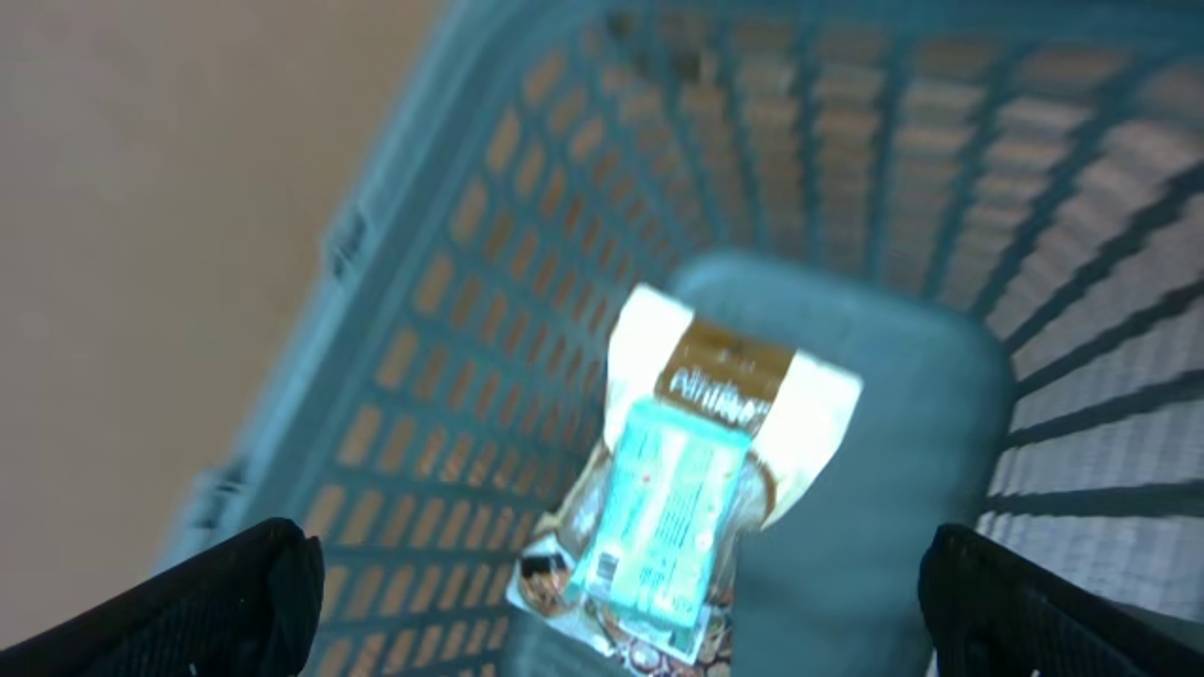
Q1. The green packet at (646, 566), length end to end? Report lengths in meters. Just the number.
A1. 0.125

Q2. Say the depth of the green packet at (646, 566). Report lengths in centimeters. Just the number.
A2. 35.0

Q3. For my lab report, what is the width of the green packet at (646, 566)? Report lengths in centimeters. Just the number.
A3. 6.7

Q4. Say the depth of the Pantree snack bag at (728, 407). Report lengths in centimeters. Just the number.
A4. 37.9

